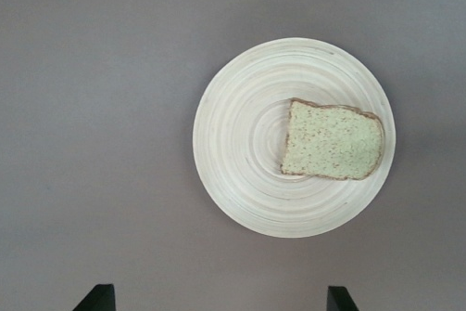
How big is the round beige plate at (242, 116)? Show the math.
Physical size: about 30.1 cm
Opposite edges: (194, 137), (395, 137)
Size in pixels = 395 - 194 = 201 px
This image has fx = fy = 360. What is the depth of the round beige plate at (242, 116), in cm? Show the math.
Depth = focal length * physical size / size in pixels = 360 * 30.1 / 201 = 53.9 cm
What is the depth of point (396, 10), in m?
0.529
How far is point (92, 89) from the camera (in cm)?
58.4
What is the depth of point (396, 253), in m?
0.617
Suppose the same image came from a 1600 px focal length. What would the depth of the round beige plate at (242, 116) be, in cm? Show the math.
Depth = focal length * physical size / size in pixels = 1600 * 30.1 / 201 = 239.6 cm
